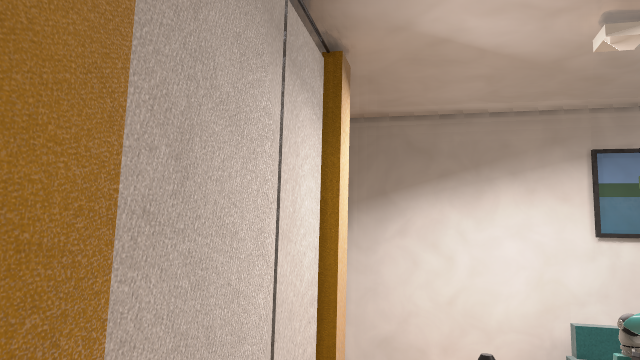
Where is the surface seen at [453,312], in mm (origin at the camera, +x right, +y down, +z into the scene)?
(1179, 1171, 4135)

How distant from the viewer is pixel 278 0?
6.555ft

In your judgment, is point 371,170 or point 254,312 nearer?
point 254,312

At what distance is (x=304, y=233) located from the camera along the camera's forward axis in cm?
236.1

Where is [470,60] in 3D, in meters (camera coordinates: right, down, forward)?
(1.010, -0.802, 3.140)

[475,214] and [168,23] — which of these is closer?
[168,23]

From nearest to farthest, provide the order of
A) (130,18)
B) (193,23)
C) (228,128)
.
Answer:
(130,18), (193,23), (228,128)

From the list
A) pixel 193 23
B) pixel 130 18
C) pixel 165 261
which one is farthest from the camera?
pixel 193 23

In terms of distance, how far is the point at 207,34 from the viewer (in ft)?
4.515

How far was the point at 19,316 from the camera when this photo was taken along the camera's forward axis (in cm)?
63.7

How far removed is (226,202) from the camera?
1492 millimetres

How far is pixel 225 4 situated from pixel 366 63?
1.870 meters

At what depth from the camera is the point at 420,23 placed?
2.644m

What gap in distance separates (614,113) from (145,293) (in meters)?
4.270

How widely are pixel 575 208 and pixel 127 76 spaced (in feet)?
13.379

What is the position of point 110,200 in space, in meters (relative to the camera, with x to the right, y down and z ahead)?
(-0.365, 0.036, 0.815)

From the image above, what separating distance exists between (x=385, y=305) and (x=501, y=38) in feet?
8.312

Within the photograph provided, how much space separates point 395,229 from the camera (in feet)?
14.306

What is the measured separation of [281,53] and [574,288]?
332.5 centimetres

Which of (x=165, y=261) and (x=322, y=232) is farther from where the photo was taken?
(x=322, y=232)

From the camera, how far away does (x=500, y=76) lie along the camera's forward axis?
11.197ft

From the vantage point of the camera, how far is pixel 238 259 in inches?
62.14

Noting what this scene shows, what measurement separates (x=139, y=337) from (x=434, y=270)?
11.527 ft
